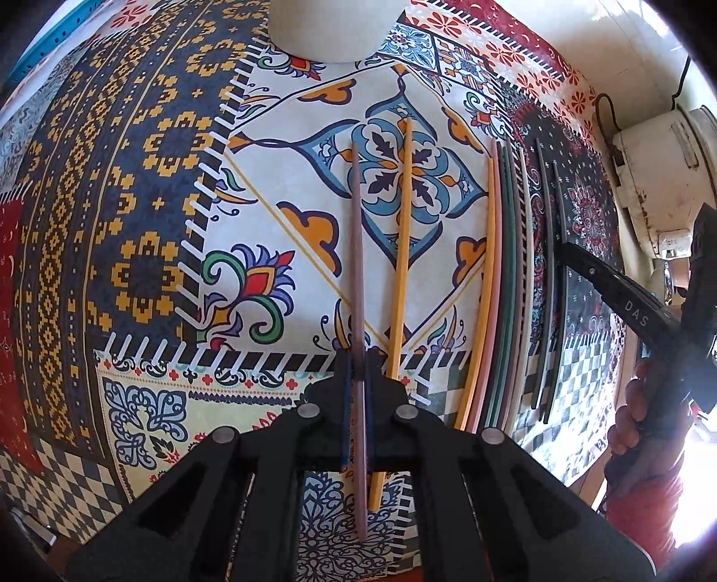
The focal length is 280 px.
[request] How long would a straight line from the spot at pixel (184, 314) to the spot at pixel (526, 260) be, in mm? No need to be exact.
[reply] about 214 mm
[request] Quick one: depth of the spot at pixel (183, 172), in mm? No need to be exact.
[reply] about 107 mm
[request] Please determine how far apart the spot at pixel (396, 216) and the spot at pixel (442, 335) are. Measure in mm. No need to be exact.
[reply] about 69 mm
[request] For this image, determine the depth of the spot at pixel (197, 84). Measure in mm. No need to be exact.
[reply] about 108 mm
